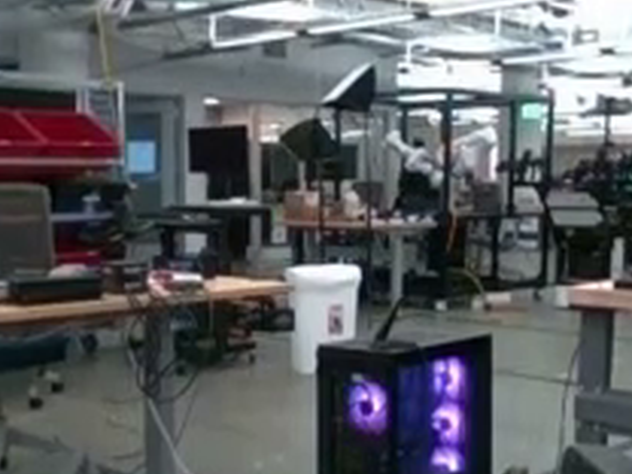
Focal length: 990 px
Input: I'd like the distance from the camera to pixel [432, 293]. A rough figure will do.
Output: Somewhere near 4.9m.
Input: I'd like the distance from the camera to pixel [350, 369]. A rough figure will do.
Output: Somewhere near 2.4m.
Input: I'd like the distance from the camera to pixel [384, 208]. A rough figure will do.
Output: Somewhere near 4.9m.
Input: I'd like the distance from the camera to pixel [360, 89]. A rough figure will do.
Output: Somewhere near 4.8m.
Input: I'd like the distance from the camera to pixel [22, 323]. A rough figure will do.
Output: Somewhere near 2.2m.
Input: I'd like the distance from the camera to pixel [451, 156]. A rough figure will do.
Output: Somewhere near 4.9m.
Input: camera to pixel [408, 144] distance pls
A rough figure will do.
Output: It's roughly 5.1m from the lens.
